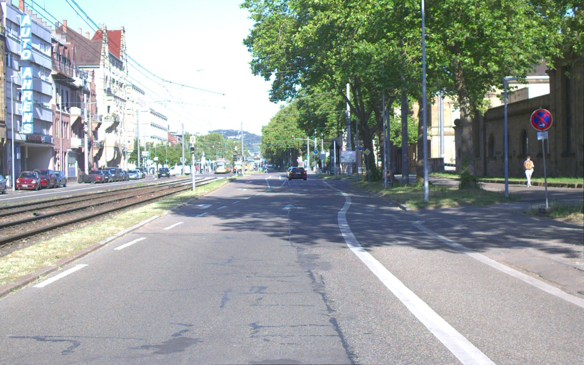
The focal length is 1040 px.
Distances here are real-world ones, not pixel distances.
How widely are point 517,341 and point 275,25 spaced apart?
64.8 metres

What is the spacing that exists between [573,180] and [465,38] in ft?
35.7

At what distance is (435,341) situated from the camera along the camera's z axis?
921 centimetres

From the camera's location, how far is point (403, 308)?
11.4 m

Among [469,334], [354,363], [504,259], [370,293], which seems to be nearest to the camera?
[354,363]

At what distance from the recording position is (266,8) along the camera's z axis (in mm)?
71530

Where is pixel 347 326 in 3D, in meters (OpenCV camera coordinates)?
(0.55, 1.42, 10.05)

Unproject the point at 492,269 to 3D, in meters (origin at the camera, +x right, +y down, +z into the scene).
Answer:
(3.16, 1.41, 16.26)

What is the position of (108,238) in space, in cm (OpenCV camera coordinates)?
(-364, 118, 2088)

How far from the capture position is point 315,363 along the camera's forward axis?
8148 millimetres

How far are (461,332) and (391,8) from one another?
34.5m

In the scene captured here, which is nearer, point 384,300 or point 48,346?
point 48,346

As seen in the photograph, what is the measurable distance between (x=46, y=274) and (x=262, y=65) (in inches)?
2518

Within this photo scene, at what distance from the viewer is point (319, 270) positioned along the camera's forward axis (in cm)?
1550

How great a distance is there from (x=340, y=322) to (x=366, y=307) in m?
1.13

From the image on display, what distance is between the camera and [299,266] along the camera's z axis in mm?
16139

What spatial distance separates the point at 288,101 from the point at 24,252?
57808 millimetres

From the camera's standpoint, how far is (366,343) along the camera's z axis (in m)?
9.05

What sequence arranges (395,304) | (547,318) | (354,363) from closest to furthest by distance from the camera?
(354,363), (547,318), (395,304)

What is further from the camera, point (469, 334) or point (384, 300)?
point (384, 300)

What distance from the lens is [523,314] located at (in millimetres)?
11133

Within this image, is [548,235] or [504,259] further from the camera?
[548,235]

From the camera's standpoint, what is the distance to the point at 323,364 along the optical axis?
808cm
